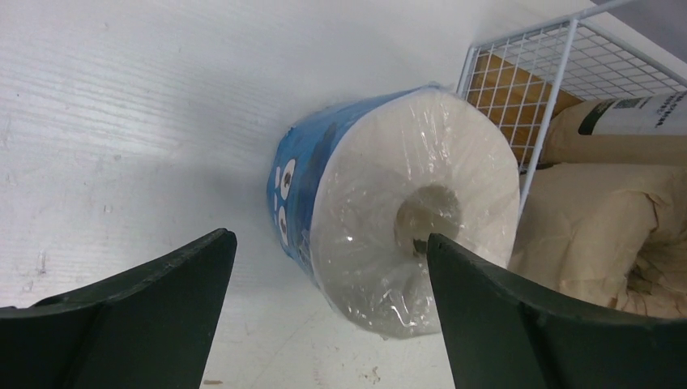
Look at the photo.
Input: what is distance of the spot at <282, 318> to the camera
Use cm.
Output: 24.7 cm
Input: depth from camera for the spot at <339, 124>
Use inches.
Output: 5.8 in
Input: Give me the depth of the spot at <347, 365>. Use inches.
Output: 10.8 in
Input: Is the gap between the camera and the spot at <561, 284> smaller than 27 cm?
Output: Yes
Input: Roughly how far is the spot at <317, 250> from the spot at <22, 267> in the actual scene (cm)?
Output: 17.1 cm
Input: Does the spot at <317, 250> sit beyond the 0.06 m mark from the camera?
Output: Yes
